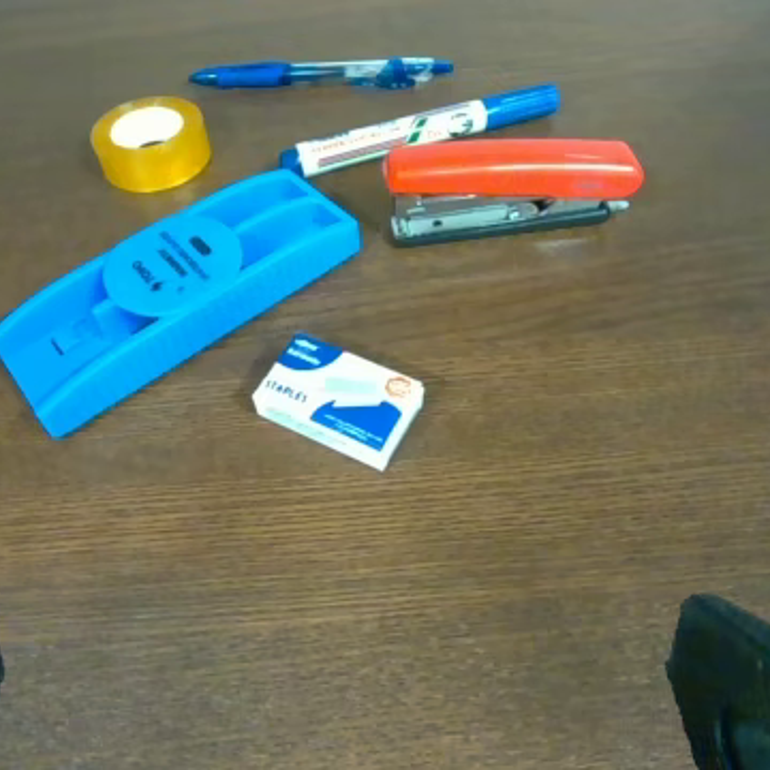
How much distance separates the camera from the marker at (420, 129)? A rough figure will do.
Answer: 33 cm.
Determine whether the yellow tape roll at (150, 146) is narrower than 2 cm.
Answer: No.
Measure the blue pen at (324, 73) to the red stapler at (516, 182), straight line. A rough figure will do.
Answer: 16 cm.
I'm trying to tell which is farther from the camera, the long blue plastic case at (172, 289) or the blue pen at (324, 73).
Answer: The blue pen.
